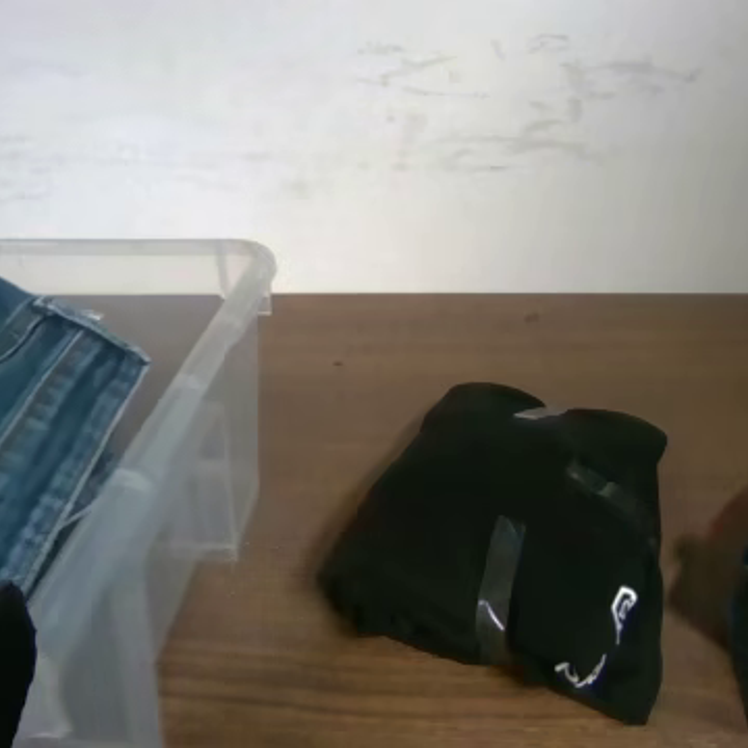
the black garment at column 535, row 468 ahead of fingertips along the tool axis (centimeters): 19.2
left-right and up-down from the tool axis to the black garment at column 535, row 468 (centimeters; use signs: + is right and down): 8.3, 9.8
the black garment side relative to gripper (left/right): right
